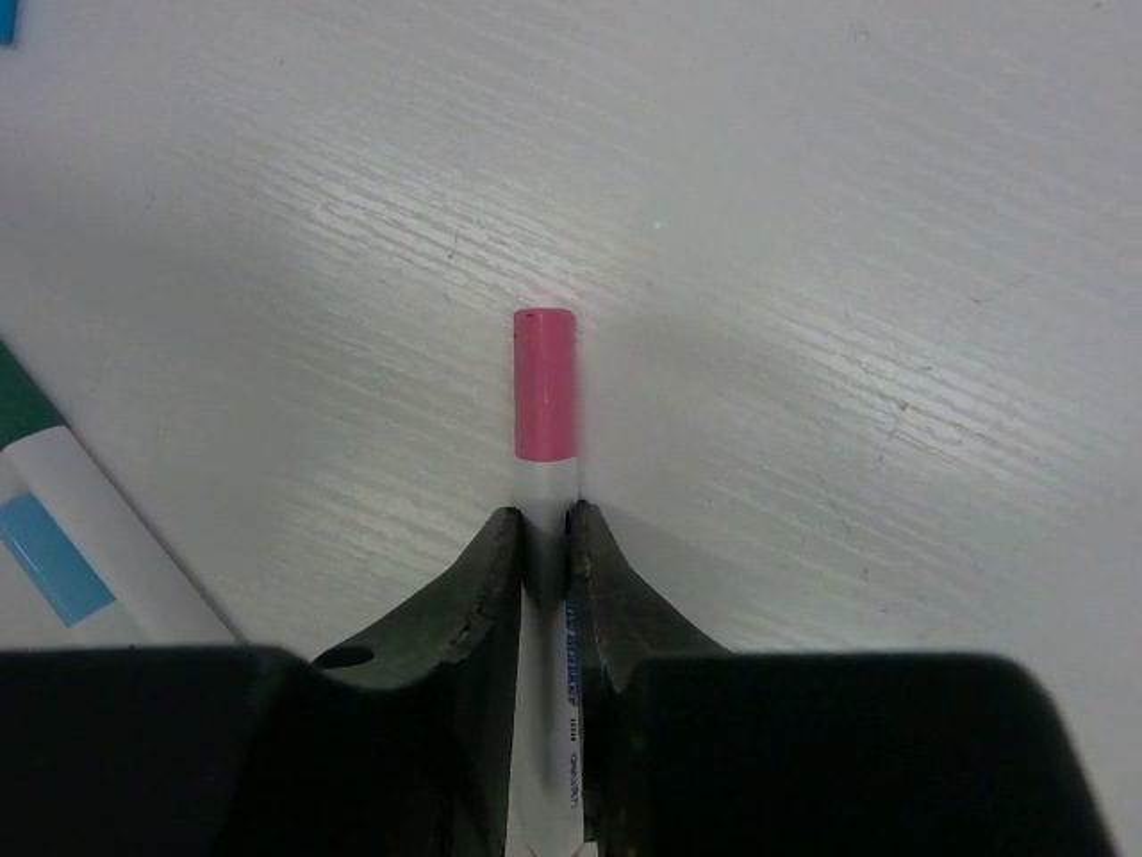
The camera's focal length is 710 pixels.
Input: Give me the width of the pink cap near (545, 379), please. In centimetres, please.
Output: 1.3 centimetres
